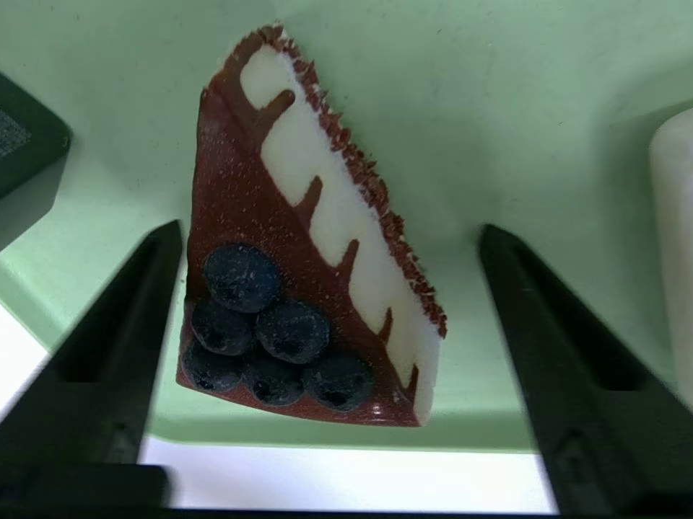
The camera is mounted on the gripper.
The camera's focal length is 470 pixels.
The vector from the blueberries @ (293,331) to the cake @ (286,238) has a length of 2.0 cm.
The blueberries @ (293,331) lies at roughly 9.6 cm from the camera.
The span of the blueberries @ (293,331) from edge to edge is 1.5 cm.
